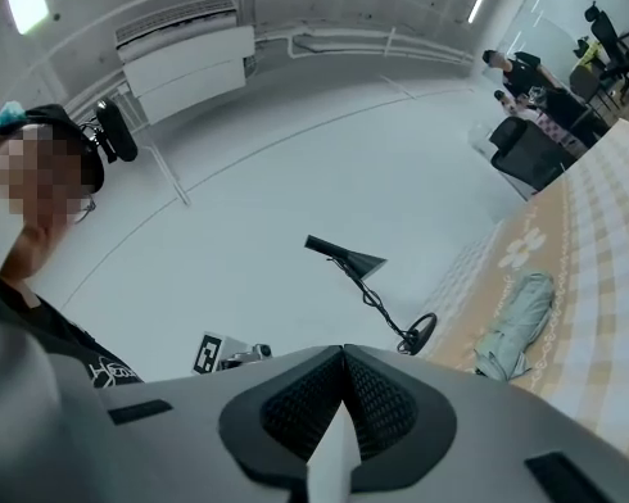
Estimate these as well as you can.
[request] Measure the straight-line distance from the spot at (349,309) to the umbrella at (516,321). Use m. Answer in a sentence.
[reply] Taking depth into account, the spot at (349,309) and the umbrella at (516,321) are 0.724 m apart.
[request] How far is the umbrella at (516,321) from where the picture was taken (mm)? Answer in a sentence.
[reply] Relative to the camera, the umbrella at (516,321) sits at a depth of 202 mm.
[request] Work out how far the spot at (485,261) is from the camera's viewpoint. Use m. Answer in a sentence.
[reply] From the viewpoint of this photo, the spot at (485,261) is 0.564 m away.
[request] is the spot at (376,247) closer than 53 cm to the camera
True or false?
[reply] false
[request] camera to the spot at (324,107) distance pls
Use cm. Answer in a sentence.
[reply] The spot at (324,107) is at a depth of 156.3 cm.
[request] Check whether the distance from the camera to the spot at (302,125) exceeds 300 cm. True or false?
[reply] false
